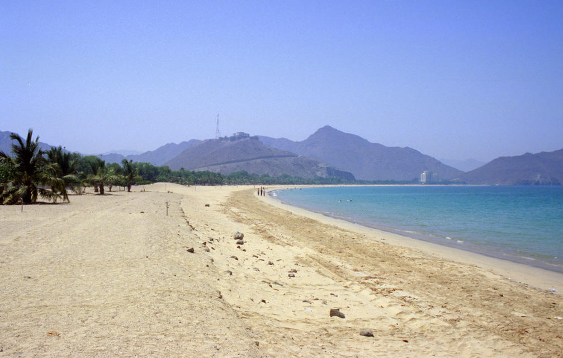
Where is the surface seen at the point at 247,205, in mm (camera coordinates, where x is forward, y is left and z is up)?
(36375, 3448, -2672)

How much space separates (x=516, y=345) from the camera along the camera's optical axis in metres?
5.79

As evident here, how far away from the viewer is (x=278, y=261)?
10562 mm

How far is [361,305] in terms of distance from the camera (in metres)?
7.12

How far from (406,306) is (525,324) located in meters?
2.12

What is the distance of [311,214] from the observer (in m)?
30.3

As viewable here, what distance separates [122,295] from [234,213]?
19.9 m

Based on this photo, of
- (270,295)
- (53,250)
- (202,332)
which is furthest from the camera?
(53,250)

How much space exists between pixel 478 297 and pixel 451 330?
259 cm

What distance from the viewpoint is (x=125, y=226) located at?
12.5m

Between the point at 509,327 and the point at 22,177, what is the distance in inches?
972

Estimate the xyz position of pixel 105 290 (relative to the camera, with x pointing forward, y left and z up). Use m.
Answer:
(5.73, 2.84, -1.80)

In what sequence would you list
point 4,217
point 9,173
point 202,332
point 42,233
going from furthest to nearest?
point 9,173, point 4,217, point 42,233, point 202,332

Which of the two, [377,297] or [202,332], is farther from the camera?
[377,297]

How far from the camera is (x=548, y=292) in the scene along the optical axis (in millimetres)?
9094

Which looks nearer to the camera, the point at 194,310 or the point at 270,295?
the point at 194,310

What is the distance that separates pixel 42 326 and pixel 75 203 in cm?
2063

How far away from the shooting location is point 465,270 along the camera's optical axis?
11.0 meters

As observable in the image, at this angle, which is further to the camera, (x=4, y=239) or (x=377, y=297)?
(x=4, y=239)

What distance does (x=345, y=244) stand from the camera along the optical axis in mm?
14867

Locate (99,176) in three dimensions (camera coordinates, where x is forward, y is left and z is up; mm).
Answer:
(36688, 18896, 261)

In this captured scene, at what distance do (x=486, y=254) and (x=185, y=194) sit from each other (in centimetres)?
3751

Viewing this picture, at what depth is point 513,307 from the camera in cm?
766
